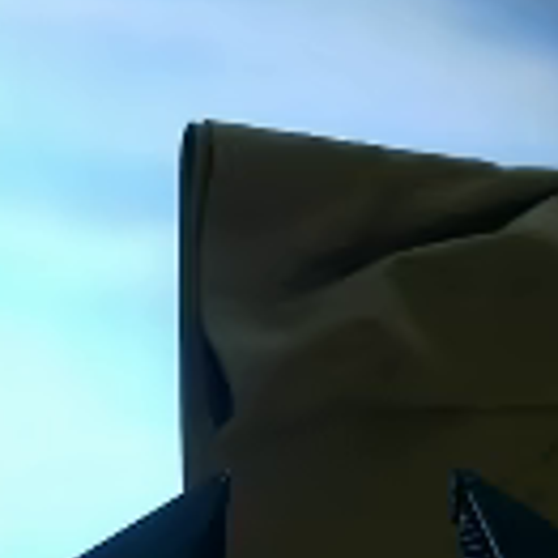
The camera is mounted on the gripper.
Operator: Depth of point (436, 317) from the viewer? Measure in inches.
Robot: Depth: 18.4 in.
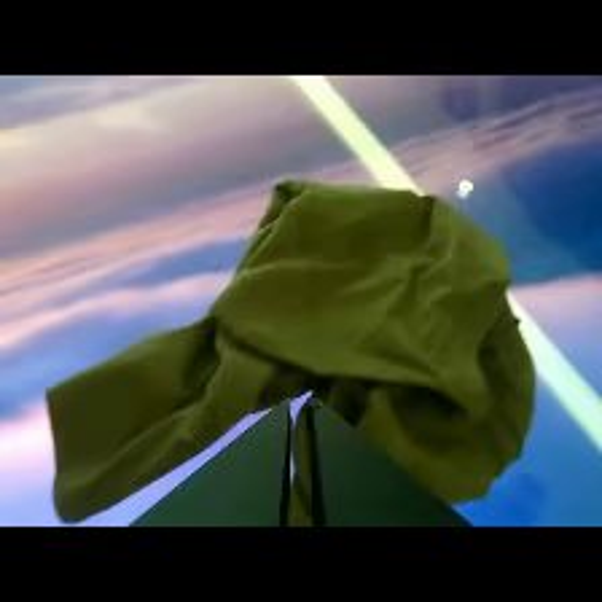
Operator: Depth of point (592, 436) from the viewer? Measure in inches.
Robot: Depth: 19.0 in.
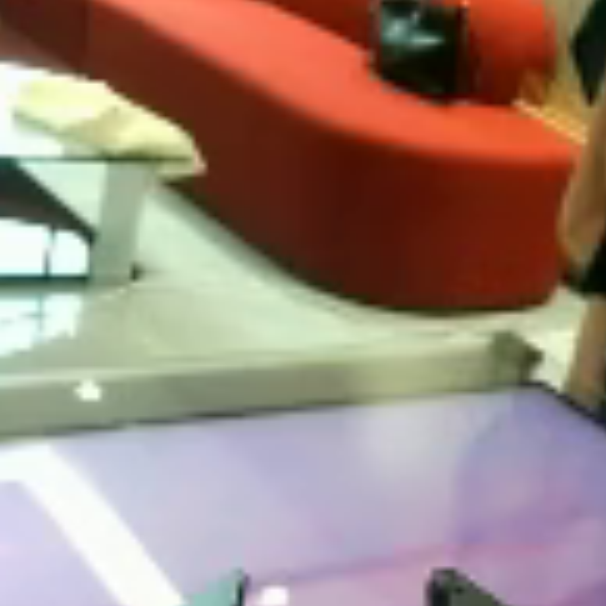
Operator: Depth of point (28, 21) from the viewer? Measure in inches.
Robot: Depth: 130.0 in.
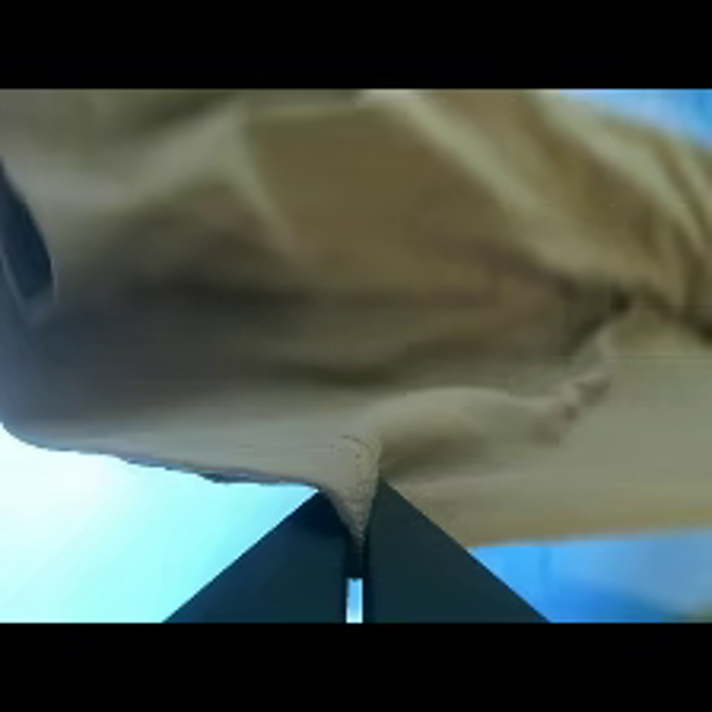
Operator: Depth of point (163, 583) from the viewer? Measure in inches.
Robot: Depth: 11.4 in.
